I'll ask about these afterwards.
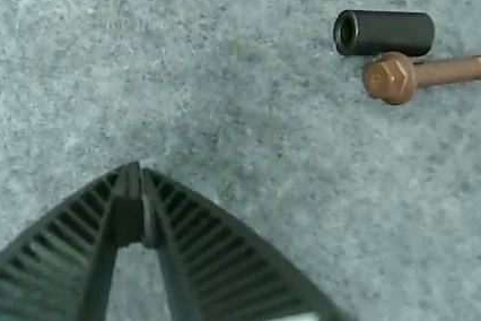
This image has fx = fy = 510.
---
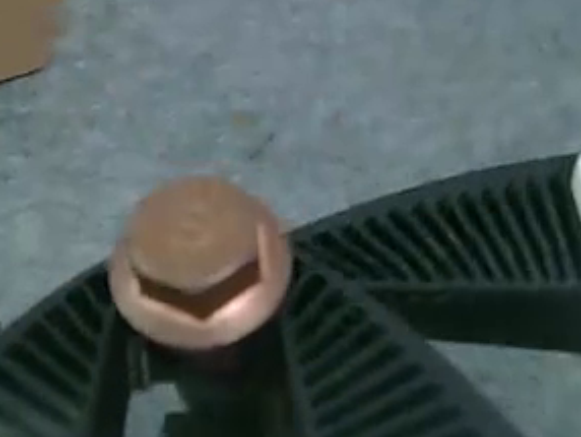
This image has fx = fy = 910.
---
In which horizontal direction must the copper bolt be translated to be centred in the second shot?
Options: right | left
right
